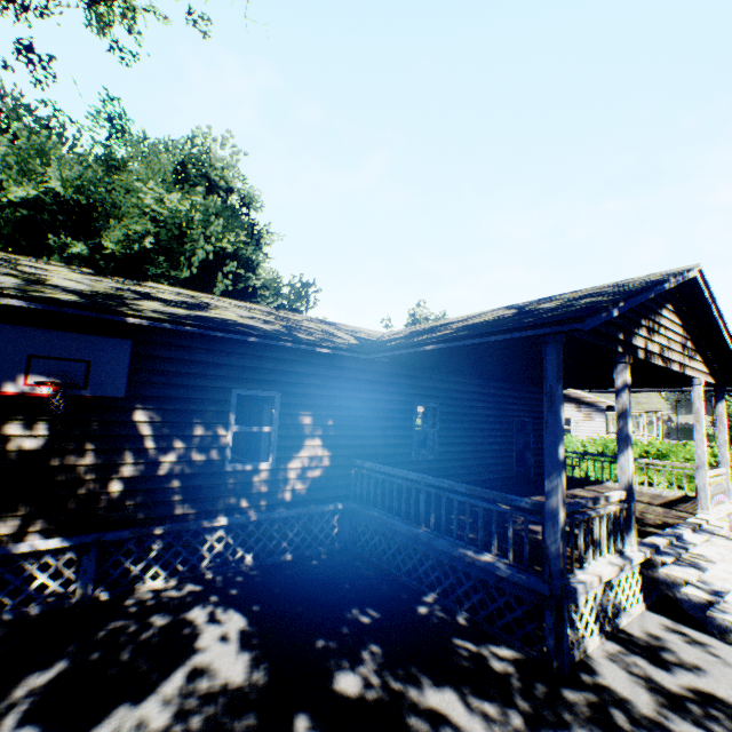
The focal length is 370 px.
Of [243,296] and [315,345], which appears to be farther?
[243,296]

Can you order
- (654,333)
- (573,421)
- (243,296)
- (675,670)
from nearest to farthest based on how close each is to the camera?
(675,670)
(654,333)
(573,421)
(243,296)

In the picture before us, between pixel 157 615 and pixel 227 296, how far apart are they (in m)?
27.5

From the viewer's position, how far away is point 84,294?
5.88 meters

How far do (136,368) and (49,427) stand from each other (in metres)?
1.46

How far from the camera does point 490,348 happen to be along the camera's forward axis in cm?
671

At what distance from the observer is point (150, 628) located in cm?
526

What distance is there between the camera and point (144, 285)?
10125 millimetres

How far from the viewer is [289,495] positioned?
7.92 meters

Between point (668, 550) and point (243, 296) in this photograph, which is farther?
point (243, 296)

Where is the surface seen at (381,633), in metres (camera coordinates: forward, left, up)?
(5.42, -0.23, -3.95)

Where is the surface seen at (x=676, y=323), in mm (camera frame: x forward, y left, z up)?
(8664, -7351, 1015)

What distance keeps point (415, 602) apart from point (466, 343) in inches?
179

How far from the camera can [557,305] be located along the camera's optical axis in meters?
6.72

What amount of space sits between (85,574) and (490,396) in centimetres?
1112

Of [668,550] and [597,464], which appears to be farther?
[597,464]

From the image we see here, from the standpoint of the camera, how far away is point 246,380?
297 inches

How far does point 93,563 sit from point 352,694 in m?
4.58

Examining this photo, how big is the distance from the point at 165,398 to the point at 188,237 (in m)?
23.8

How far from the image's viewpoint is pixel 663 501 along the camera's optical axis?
35.7 feet

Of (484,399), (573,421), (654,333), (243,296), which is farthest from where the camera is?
(243,296)

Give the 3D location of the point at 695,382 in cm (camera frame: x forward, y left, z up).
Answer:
(959, -865, -43)

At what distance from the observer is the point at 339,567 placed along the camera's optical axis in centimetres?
757
